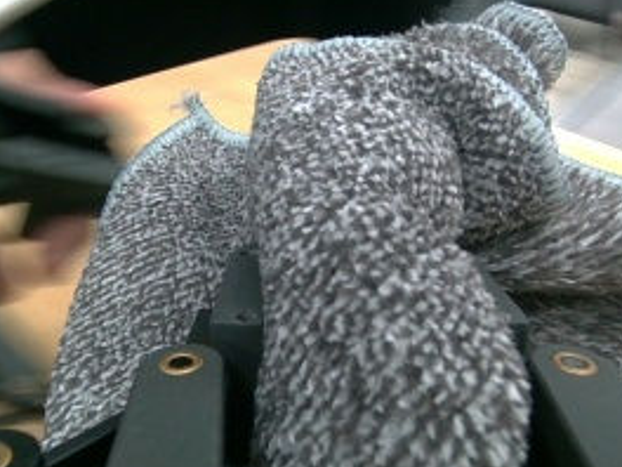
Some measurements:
Tell me the distance between the surface at column 276, row 421 and the surface at column 201, row 413. (Unit: inches)
0.4 inches.
In this picture, how far from the camera is the surface at column 201, row 413?
(A) 1.0 inches
(B) 1.5 inches
(C) 2.4 inches
C
How much further from the lens than the surface at column 276, row 421 is the surface at column 199, row 241?
(A) 3.9 inches
(B) 1.9 inches
B
The surface at column 248, row 102 and the surface at column 561, row 411: which one is nearer to the camera?
(A) the surface at column 248, row 102
(B) the surface at column 561, row 411
B
From where this photo was taken, how far away is the surface at column 187, row 218?
(A) 4.6 inches
(B) 2.9 inches
A
If I'm looking through this camera, how far away is the surface at column 210, row 258?
(A) 4.3 inches
(B) 2.8 inches
(C) 10.5 inches
(D) 6.7 inches
A
